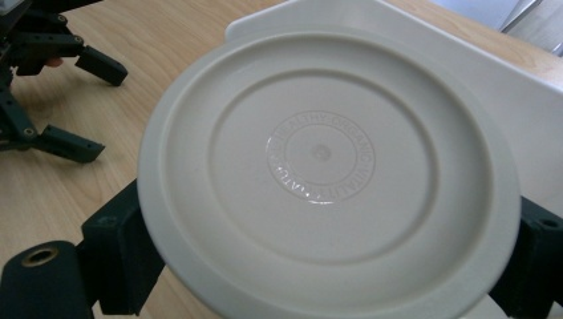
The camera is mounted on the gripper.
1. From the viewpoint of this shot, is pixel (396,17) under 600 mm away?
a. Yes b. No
a
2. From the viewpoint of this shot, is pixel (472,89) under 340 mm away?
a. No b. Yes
b
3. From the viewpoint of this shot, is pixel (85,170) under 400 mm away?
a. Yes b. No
a
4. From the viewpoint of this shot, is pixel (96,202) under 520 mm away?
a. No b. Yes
b
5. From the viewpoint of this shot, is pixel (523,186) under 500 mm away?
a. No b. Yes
b
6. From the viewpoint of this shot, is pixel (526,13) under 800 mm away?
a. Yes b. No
b
